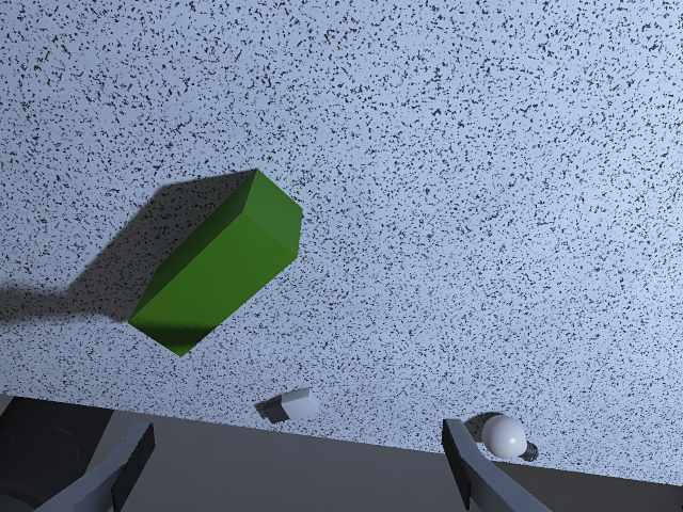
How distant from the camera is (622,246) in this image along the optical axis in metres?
0.307

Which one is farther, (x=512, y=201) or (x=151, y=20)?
(x=512, y=201)

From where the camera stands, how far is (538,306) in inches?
13.01

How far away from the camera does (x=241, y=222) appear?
0.234 m

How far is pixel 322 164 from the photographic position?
0.276 meters

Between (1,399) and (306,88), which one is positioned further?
(1,399)

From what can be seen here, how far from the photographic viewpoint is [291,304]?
12.84 inches

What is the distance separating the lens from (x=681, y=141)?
27.3cm

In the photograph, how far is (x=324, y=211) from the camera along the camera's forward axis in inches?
11.46

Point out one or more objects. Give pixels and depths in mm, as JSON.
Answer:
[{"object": "block", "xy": [220, 265], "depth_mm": 246}, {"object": "plug", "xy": [291, 406], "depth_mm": 361}, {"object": "bulb", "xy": [507, 438], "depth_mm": 360}]

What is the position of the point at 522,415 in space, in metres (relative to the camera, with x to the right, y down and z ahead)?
(0.139, 0.123, 0.386)

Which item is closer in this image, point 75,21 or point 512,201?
point 75,21

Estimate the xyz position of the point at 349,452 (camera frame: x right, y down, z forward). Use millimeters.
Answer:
(28, 679, 1731)

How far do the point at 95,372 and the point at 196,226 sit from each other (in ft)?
0.480

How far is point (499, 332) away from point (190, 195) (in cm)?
21.9

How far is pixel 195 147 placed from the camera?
10.62 inches

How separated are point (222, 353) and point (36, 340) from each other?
124mm

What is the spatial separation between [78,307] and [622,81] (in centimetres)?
34.3
